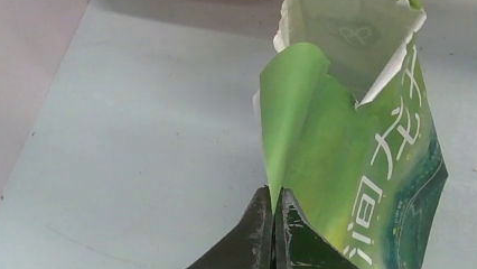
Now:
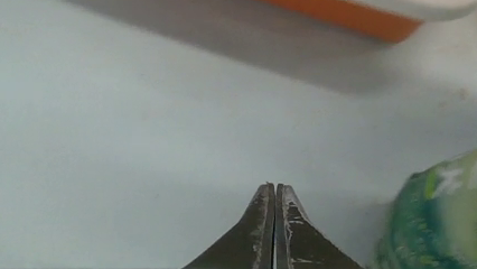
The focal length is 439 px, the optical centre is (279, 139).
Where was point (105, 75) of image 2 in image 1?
[148, 59]
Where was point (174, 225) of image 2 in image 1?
[188, 152]
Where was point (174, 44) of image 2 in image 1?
[189, 29]
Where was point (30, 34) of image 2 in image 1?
[106, 40]
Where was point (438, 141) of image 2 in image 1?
hidden
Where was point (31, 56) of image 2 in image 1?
[107, 54]
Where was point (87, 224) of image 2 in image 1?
[138, 156]
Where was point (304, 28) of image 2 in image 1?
out of view
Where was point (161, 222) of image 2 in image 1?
[180, 150]
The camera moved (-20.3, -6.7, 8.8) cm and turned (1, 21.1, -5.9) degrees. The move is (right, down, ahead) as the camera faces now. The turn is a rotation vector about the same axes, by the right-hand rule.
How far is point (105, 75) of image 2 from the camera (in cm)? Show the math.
In image 1: (148, 59)
Lens distortion: small
Corrected for the turn = (148, 59) rotated by (-1, -21.1, 5.9) degrees = (-48, 26)
Disparity in x = -48 - 105 = -153 px
Pixels from centre = -48 - 279 = -327 px
Depth = (focal length * move right - pixels from centre * move ahead) / disparity = (439 * (-20.3) - (-327) * 8.8) / (-153) = (-8911.7 - (-2877.6)) / (-153) = -6034.1 / (-153) = 39.4 cm
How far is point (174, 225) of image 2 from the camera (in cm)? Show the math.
In image 1: (188, 152)
Lens distortion: small
Corrected for the turn = (188, 152) rotated by (-1, -21.1, 5.9) degrees = (-5, 142)
Disparity in x = -5 - 174 = -179 px
Pixels from centre = -5 - 279 = -284 px
Depth = (focal length * move right - pixels from centre * move ahead) / disparity = (439 * (-20.3) - (-284) * 8.8) / (-179) = (-8911.7 - (-2499.2)) / (-179) = -6412.5 / (-179) = 35.8 cm
